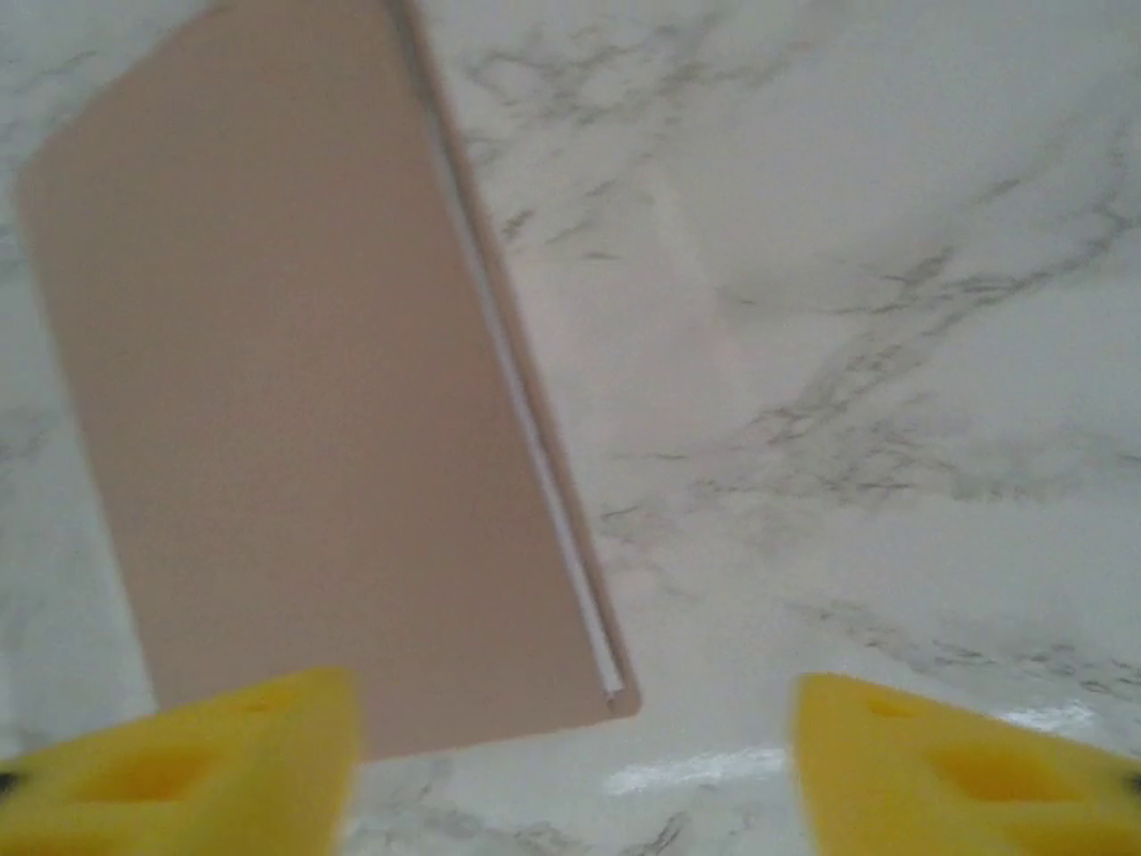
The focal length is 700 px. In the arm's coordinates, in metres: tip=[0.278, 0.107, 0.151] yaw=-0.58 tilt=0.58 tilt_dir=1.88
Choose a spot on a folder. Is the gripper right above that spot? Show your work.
Folder: pixel (302, 409)
Spot straight below the gripper: (781, 520)
Error right in the image ≈ -0.197 m
Error up in the image ≈ 0.031 m
Image right, in the arm's axes = (cos(yaw), sin(yaw)) = (cos(-0.58), sin(-0.58)) = (0.836, -0.548)
Image up, in the arm's axes = (-sin(yaw), cos(yaw)) = (0.548, 0.836)
Move = error right × image right + error up × image up = -0.197 × (0.836, -0.548) + 0.031 × (0.548, 0.836) = (-0.148, 0.134) m
Goal = tip + move = (0.278, 0.107) + (-0.148, 0.134) = (0.130, 0.241) m
Distance to move = √((-0.148)² + 0.134²) = 0.200 m
Lined up (within 0.02 m)? 0.200 ≥ 0.02, so no
